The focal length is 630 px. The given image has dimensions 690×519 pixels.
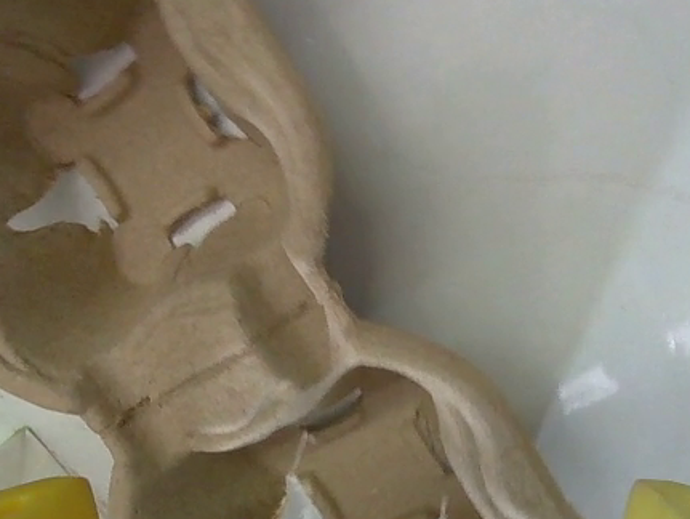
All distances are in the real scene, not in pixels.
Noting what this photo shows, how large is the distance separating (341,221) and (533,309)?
0.179 feet

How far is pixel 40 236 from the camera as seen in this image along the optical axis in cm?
16.1

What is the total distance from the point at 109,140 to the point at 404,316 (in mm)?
93

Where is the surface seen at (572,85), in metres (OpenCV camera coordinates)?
(0.053, -0.040, 0.147)

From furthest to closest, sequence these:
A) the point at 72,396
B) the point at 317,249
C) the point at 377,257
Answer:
1. the point at 377,257
2. the point at 72,396
3. the point at 317,249

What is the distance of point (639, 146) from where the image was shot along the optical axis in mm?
146

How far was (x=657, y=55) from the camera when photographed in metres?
0.142

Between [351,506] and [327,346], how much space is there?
0.069m

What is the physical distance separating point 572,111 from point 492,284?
0.046 meters

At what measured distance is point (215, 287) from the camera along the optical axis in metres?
0.133

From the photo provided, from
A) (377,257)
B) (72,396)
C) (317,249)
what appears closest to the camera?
(317,249)

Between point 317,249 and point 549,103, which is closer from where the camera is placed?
point 317,249

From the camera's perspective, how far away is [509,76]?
0.149m

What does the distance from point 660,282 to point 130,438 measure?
0.134 metres

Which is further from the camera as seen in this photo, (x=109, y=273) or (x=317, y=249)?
(x=109, y=273)

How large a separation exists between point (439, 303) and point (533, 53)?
0.065 m

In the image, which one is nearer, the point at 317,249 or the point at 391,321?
the point at 317,249

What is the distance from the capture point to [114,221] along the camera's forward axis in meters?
0.178

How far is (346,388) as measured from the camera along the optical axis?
17.4cm

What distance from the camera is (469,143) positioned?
154 millimetres

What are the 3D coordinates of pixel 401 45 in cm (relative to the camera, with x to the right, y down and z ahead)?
(1.3, -5.1, 15.3)

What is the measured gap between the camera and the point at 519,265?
0.520 feet

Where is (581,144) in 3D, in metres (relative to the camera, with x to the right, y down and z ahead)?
(0.056, -0.027, 0.149)
